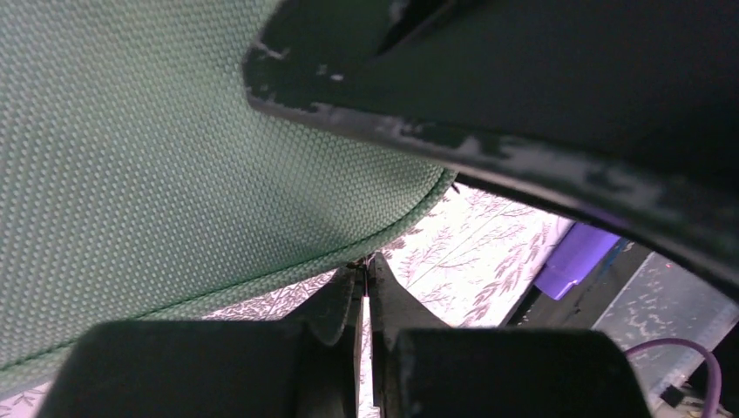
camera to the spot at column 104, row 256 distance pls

8.5 centimeters

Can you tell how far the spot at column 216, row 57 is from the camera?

7.9 centimeters

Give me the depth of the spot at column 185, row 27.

7.7 centimeters

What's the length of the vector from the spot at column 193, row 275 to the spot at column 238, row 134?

3.7 centimeters

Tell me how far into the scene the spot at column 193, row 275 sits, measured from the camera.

9.2 centimeters

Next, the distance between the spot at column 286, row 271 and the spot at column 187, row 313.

2.6 centimeters

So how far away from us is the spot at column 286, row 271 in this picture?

9.8 centimeters

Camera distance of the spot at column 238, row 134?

8.4 centimeters

